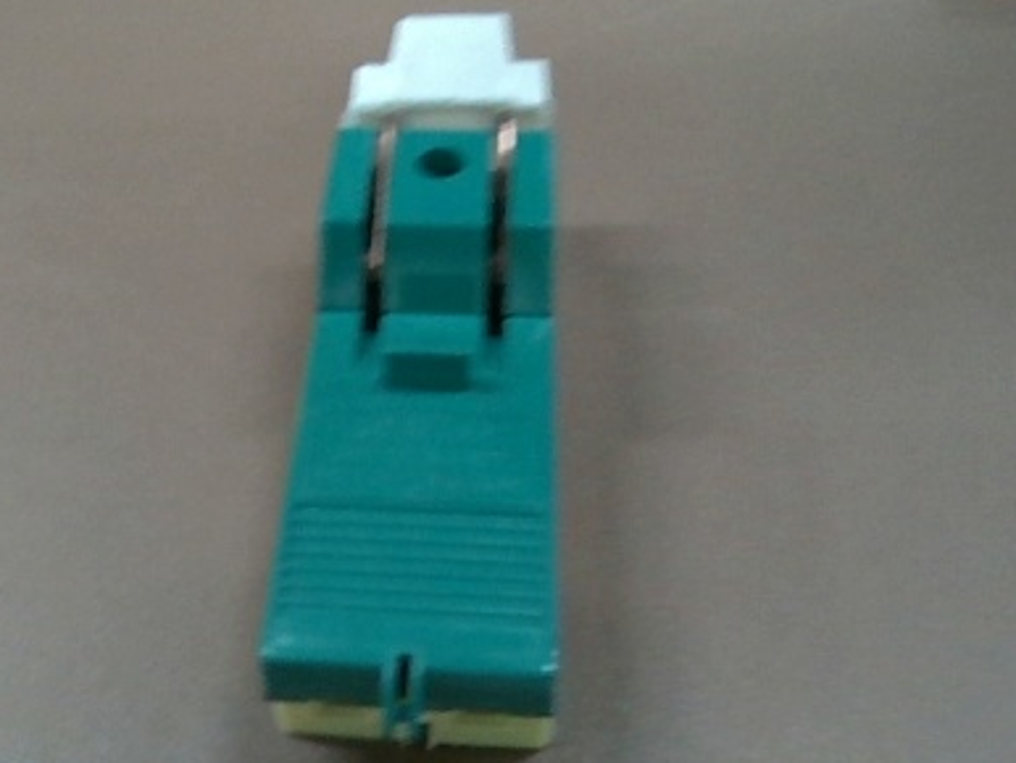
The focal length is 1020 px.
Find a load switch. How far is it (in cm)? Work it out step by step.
Location: (425, 461)
Endpoints: (304, 382), (556, 382)
Span in pixels = 556 − 304 = 252 px
Real span ≈ 4.3 cm
Distance from the camera = focal length × real span ÷ span in pixels = 1020 × 4.3 ÷ 252 = 17.4 cm
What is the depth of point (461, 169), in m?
0.18
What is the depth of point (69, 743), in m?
0.17
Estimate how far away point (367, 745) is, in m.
0.17
